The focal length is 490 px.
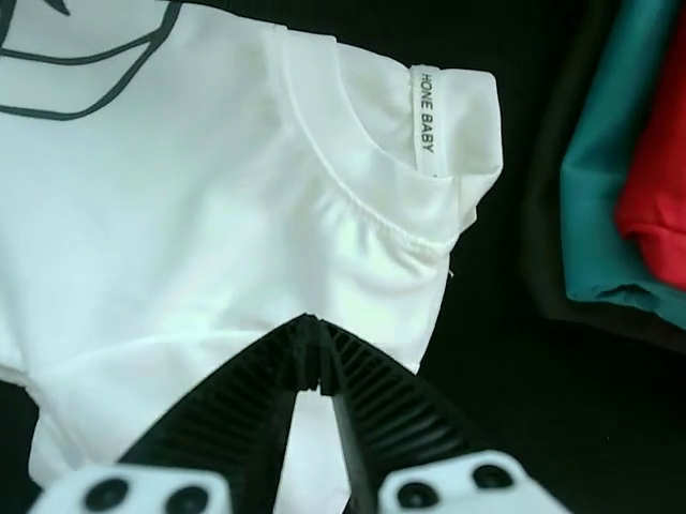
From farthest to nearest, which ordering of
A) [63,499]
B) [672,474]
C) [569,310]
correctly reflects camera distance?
[672,474], [569,310], [63,499]

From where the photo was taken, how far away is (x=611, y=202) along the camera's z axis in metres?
0.160

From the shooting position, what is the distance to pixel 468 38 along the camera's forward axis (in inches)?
7.58

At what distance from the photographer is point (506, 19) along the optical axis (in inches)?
7.57

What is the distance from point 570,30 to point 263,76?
0.122 meters

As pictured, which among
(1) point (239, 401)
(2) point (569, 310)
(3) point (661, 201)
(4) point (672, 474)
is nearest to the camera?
(1) point (239, 401)

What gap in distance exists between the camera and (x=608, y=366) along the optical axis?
202mm

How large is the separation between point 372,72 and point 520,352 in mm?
127

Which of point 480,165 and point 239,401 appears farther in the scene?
point 480,165

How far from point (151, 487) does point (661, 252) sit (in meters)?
0.132

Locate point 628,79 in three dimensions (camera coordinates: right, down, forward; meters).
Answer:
(0.101, -0.060, 0.170)

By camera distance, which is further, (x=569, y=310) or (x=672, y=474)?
(x=672, y=474)

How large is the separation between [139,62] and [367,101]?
8.7 cm

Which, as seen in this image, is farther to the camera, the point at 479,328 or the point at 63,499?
the point at 479,328

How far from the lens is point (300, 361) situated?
11.6 centimetres

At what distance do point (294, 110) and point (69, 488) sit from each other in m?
0.140

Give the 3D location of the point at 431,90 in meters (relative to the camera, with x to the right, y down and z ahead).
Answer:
(0.035, -0.061, 0.185)

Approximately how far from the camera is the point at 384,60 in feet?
0.617

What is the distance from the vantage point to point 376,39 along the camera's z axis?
192mm

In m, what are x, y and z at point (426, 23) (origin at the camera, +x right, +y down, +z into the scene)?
(0.035, -0.089, 0.192)

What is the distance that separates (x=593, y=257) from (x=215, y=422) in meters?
0.127

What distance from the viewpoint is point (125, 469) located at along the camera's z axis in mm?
76

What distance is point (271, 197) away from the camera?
0.179m
